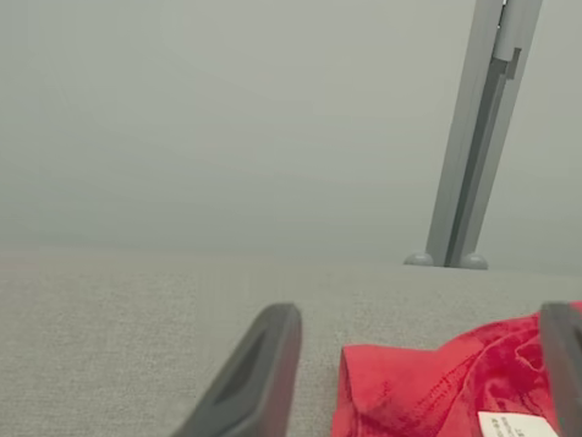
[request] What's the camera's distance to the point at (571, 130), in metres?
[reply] 0.665 metres
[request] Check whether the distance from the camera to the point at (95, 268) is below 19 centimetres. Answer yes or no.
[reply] no
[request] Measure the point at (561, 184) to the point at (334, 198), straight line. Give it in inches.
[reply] 11.0 inches
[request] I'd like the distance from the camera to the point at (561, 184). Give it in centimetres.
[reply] 68.9 centimetres
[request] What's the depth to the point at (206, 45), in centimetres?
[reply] 61.0 centimetres
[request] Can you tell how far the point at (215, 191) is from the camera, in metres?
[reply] 0.671 metres
